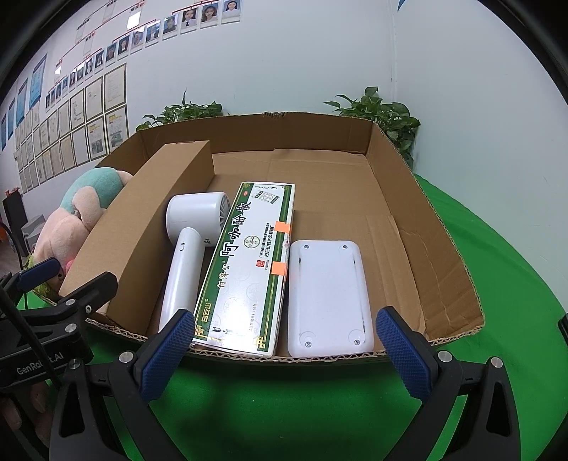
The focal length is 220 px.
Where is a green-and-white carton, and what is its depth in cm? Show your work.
Position in the image: (249, 262)
Edge pixels: (211, 261), (287, 271)
Size in pixels = sqrt((287 - 211)**2 + (271 - 261)**2) = 77 px
Physical size ~ 5.9 cm
Depth = focal length * physical size / size in pixels = 220 * 5.9 / 77 = 16.9 cm
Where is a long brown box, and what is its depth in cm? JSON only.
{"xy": [142, 220], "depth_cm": 16.2}
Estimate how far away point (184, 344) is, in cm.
8.9
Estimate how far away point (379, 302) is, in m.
0.184
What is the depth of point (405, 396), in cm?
12.1
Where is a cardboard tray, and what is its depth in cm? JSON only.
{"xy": [440, 248], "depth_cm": 16.2}
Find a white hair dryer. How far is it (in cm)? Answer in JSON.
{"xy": [188, 255], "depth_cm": 16.7}
